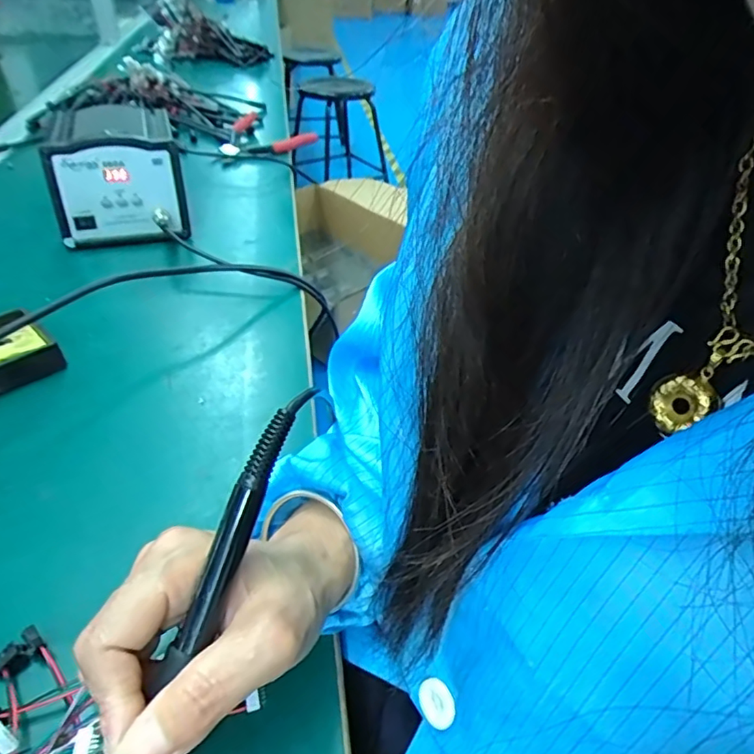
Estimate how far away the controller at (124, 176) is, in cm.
63.1
